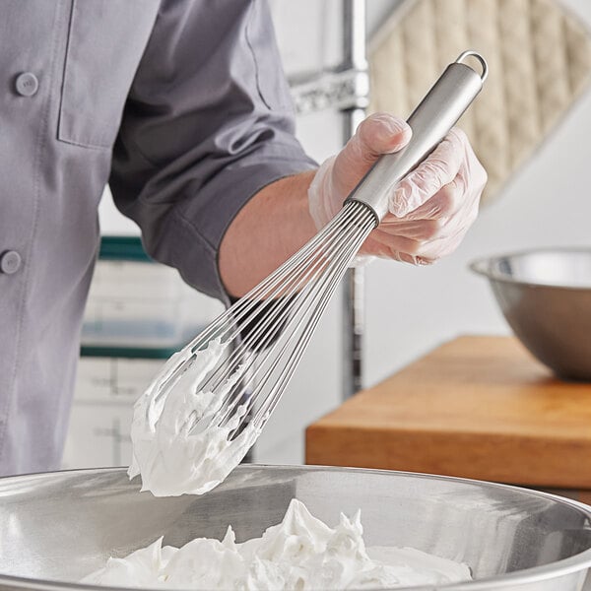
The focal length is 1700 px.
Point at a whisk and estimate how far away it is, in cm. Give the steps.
Position in the image: (309, 279)
Opposite edges: (191, 429), (481, 57)
Apparent span = √((481 − 191)² + (429 − 57)²) = 472 px
Actual span ≈ 28.9 cm
Depth = focal length × actual span ÷ apparent span = 1700 × 28.9 ÷ 472 = 104.1 cm
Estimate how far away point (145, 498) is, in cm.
100.5
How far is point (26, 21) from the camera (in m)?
1.284
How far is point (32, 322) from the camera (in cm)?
134.3
